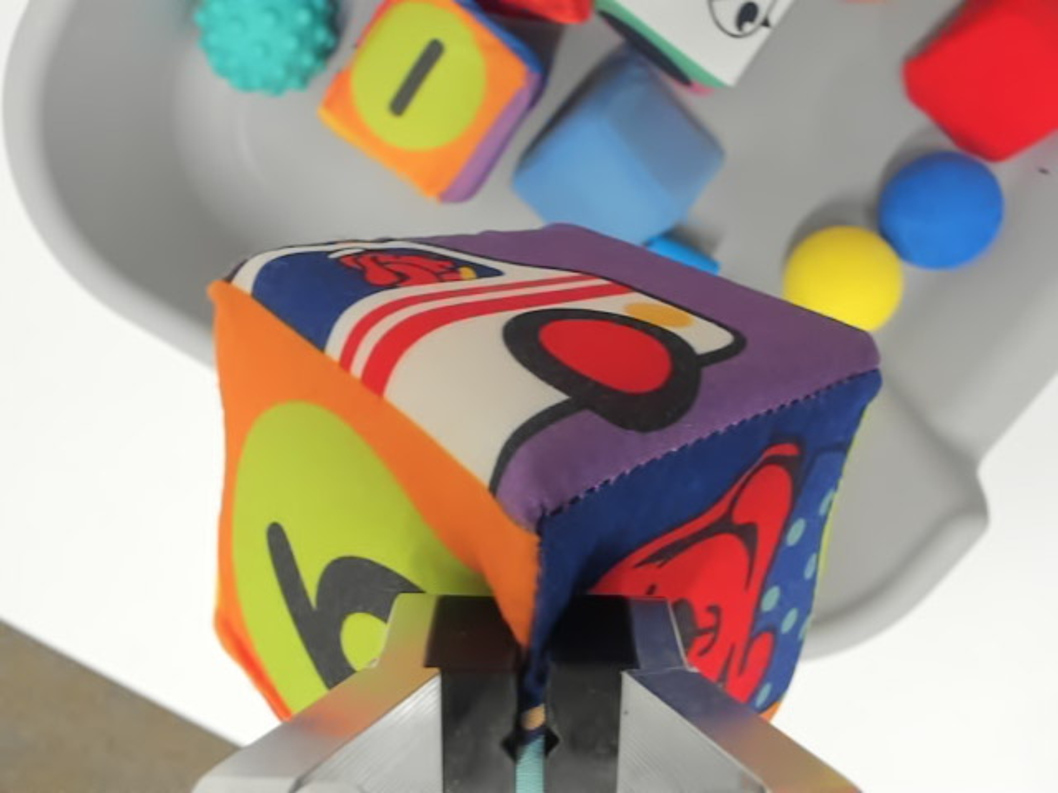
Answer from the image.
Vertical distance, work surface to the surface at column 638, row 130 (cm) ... 4
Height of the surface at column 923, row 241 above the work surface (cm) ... 5
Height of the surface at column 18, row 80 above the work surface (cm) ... 10
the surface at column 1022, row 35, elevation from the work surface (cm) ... 5
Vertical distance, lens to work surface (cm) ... 50
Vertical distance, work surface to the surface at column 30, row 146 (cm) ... 11
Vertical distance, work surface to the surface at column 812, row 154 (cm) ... 0
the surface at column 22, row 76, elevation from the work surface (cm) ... 10
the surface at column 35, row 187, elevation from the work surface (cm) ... 11
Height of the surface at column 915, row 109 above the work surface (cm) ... 0
